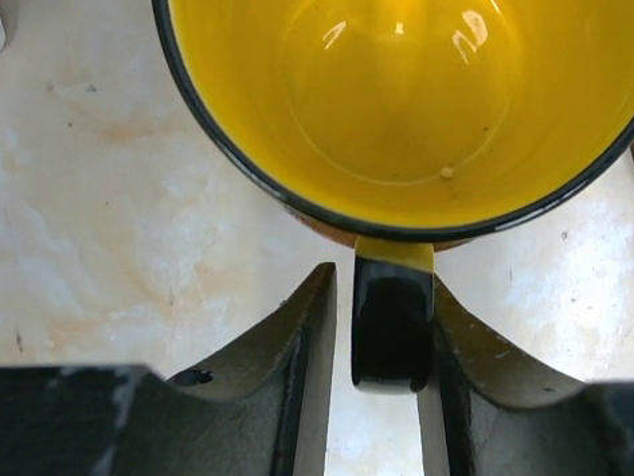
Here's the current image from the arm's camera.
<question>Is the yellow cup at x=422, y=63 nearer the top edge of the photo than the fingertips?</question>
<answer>Yep.</answer>
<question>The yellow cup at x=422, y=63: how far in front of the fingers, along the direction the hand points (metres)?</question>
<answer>It's 0.051 metres.</answer>
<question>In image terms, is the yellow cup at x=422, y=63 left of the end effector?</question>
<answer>Nope.</answer>
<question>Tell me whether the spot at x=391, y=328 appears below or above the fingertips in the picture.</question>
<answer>The spot at x=391, y=328 appears below the fingertips in the picture.</answer>
